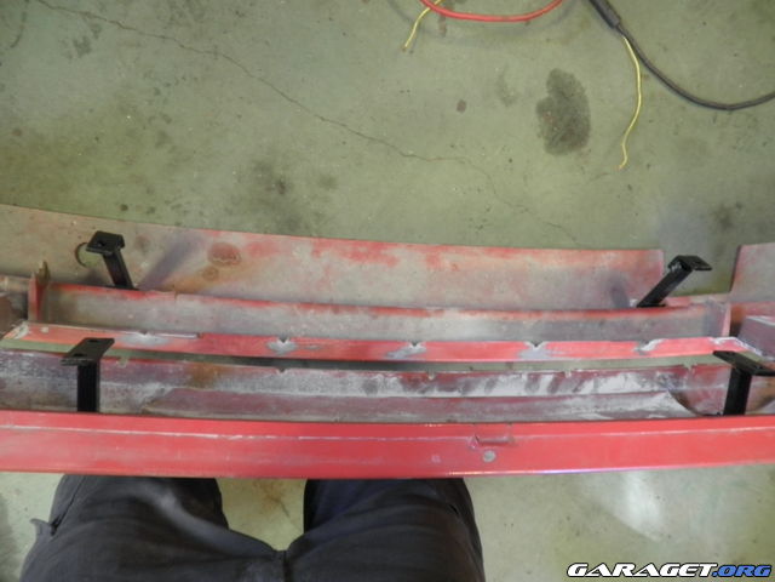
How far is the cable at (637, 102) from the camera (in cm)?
122.0
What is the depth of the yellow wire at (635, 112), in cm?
122.0
